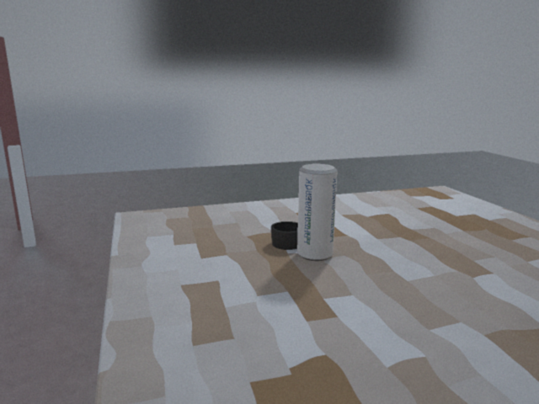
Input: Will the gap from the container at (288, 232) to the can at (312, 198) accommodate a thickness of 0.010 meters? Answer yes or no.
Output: no
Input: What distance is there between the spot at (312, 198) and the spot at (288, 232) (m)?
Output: 0.084
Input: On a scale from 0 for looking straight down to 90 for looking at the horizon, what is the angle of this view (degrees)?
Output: 73
